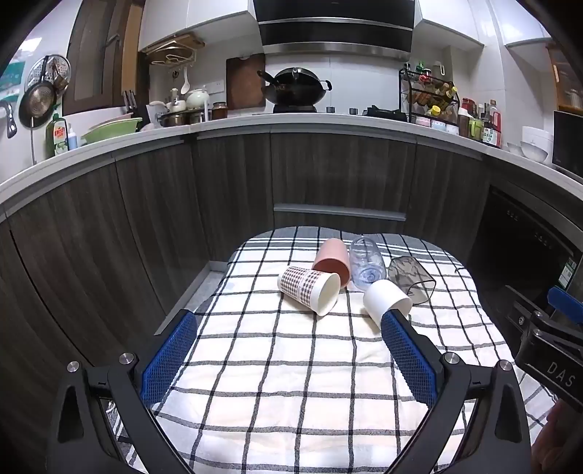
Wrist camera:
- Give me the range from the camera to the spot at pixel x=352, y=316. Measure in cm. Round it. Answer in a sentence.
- Seen from the camera, the spot at pixel x=352, y=316 lies at a depth of 36 cm.
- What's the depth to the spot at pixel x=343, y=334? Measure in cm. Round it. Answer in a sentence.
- The camera sees the spot at pixel x=343, y=334 at a depth of 33 cm.
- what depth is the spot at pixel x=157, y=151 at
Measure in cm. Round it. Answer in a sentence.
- The scene depth at the spot at pixel x=157, y=151 is 68 cm.
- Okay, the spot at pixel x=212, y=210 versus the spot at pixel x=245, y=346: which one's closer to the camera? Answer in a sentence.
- Measured from the camera, the closer of the spot at pixel x=212, y=210 and the spot at pixel x=245, y=346 is the spot at pixel x=245, y=346.
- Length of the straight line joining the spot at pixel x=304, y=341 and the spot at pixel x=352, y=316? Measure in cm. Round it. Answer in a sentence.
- Taking depth into account, the spot at pixel x=304, y=341 and the spot at pixel x=352, y=316 are 10 cm apart.
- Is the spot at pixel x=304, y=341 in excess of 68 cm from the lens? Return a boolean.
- False
